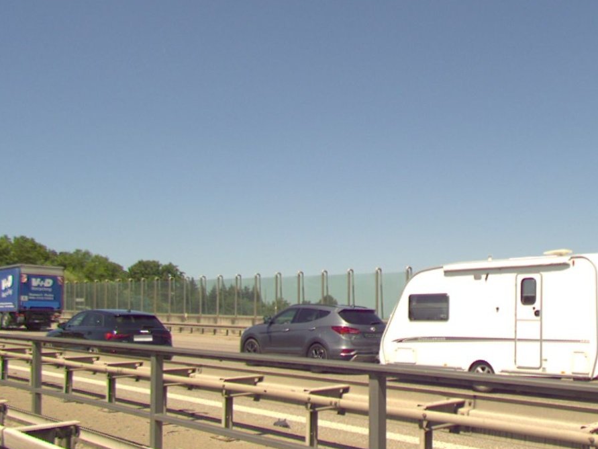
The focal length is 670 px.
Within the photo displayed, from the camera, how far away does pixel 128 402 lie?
1018cm

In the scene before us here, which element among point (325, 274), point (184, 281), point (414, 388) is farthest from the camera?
point (184, 281)

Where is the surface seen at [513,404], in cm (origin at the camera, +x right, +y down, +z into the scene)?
(355, 289, 1057)

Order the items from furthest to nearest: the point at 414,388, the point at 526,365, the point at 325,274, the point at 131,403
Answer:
1. the point at 325,274
2. the point at 414,388
3. the point at 526,365
4. the point at 131,403

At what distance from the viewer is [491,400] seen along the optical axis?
11.2 metres

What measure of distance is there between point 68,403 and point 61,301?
35000 mm

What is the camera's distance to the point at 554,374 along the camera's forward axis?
1089 cm

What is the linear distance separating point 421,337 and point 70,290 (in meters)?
33.9

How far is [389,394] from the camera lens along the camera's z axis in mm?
11913

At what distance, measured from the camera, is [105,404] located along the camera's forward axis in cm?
987

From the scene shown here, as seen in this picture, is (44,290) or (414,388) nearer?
(414,388)

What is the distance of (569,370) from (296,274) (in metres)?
26.5

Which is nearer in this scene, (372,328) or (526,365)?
(526,365)

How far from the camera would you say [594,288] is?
34.5 feet

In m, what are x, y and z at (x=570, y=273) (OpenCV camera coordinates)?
(4.65, 0.79, 10.93)

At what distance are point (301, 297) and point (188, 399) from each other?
25587 mm

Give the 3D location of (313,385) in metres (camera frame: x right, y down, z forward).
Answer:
(0.29, 3.20, 13.67)

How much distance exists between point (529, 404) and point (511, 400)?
69 centimetres

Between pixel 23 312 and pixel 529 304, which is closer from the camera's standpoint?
pixel 529 304

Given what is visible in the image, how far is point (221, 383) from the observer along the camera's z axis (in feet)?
24.7

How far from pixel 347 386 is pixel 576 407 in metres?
4.75

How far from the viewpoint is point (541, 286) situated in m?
11.3

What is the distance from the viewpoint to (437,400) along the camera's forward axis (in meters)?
11.1
